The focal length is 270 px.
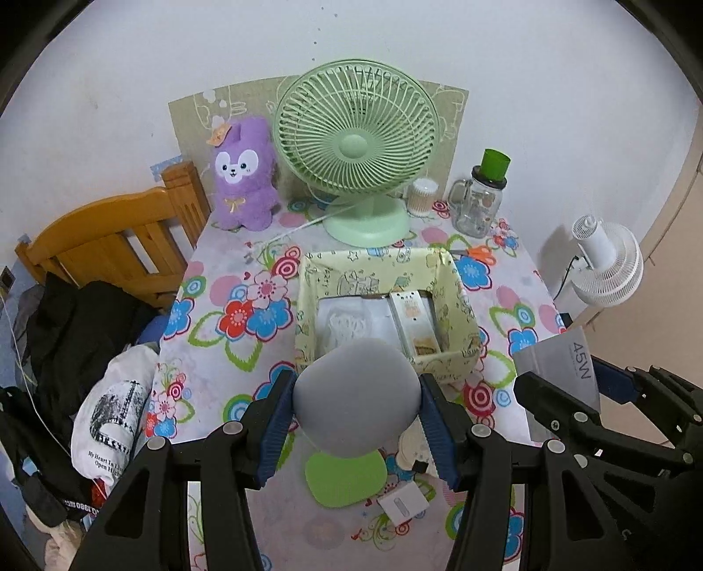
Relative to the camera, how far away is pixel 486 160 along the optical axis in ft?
1.277

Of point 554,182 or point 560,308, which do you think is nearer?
point 554,182

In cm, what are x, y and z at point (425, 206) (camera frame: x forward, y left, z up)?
(52.1, -14.8, 20.9)

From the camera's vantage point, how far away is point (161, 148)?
1.285 ft

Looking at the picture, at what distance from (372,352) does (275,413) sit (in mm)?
46

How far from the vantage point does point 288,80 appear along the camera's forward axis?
344 millimetres

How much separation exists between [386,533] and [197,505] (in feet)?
0.759

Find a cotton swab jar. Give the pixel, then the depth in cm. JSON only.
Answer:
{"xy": [422, 198], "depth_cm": 50.4}

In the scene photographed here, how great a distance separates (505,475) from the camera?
0.054m

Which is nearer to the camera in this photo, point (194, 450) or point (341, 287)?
point (194, 450)

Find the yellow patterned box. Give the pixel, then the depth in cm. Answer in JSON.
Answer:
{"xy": [457, 308], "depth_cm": 31.0}

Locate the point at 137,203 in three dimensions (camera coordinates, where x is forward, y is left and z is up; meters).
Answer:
(0.439, 0.502, 0.240)

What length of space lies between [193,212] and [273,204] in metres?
0.201

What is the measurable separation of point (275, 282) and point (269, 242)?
0.099 meters

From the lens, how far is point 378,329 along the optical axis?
14.79 inches

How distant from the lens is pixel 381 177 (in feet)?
1.067

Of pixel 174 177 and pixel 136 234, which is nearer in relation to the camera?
pixel 174 177

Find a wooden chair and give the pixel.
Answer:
(110, 237)

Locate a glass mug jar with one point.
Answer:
(479, 202)

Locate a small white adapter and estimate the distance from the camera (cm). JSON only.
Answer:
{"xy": [402, 505], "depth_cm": 22.8}

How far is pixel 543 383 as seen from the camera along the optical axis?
0.336ft

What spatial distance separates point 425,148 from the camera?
0.299 meters

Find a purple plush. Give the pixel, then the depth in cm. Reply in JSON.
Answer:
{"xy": [244, 176], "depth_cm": 41.5}
